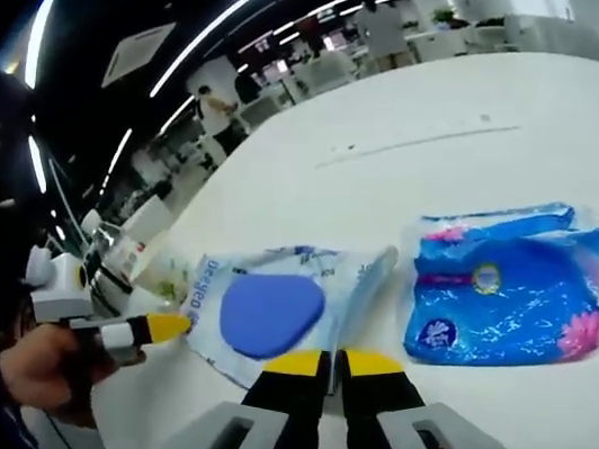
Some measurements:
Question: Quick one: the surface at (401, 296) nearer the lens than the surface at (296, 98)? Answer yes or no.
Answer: yes

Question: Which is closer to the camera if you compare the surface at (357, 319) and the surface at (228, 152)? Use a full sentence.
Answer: From the camera's viewpoint, the closer of the surface at (357, 319) and the surface at (228, 152) is the surface at (357, 319).

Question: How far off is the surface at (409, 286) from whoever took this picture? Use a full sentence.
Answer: From where the picture was taken, the surface at (409, 286) is about 5.6 inches away.

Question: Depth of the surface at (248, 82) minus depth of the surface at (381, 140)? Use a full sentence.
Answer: The offset in depth of the surface at (248, 82) relative to the surface at (381, 140) is 65.1 inches.

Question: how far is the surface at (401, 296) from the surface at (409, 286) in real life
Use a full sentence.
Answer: As the crow flies, the surface at (409, 286) to the surface at (401, 296) is 0.4 inches.

